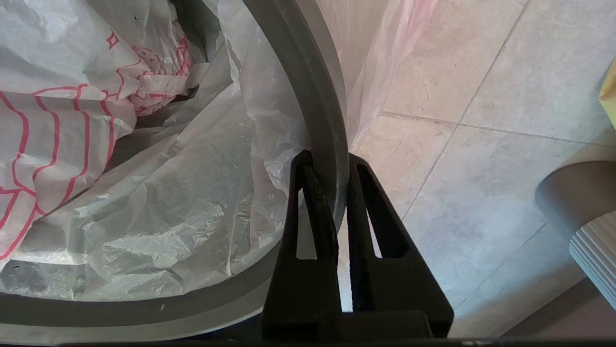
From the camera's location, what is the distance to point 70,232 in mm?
177

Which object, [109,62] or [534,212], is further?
[534,212]

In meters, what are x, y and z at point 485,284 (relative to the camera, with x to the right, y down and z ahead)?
(0.446, 0.280, 0.779)

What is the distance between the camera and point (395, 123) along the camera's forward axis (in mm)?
443

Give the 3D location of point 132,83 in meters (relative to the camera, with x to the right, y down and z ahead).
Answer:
(-0.114, -0.058, 0.198)

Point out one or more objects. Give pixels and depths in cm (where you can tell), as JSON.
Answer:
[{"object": "hoop", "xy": [308, 86]}, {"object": "new bag", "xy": [144, 193], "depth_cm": 18.8}]

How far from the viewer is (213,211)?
182mm

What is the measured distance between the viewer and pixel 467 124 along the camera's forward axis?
0.451 meters

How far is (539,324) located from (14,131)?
3.916 ft

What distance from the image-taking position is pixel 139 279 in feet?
0.587

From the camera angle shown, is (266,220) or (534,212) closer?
(266,220)

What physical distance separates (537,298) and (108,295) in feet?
3.431

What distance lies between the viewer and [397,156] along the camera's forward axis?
1.588 feet

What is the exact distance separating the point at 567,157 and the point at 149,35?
2.009ft

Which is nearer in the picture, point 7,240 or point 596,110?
point 7,240

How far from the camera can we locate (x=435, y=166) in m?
0.503

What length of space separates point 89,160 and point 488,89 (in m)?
0.451

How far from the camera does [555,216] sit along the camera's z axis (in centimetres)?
51.9
